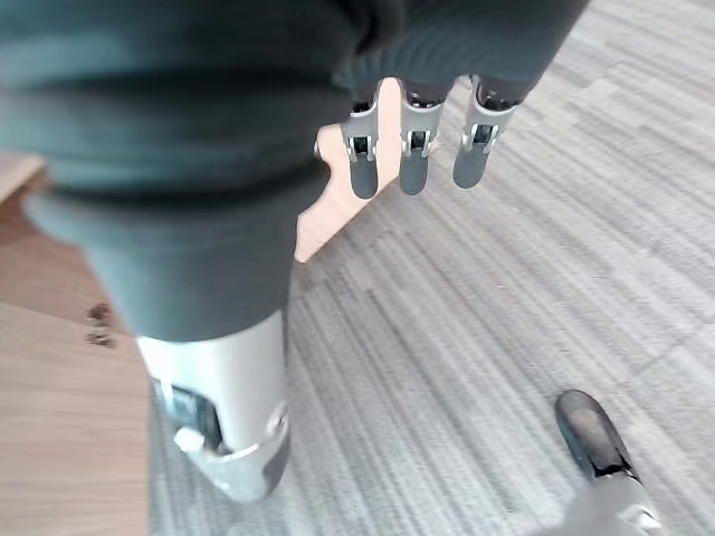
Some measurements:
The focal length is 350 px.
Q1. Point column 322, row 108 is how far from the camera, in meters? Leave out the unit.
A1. 0.064

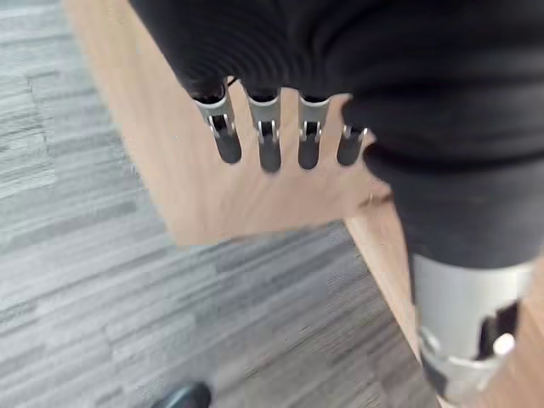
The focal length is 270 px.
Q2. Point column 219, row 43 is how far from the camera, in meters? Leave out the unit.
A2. 0.068

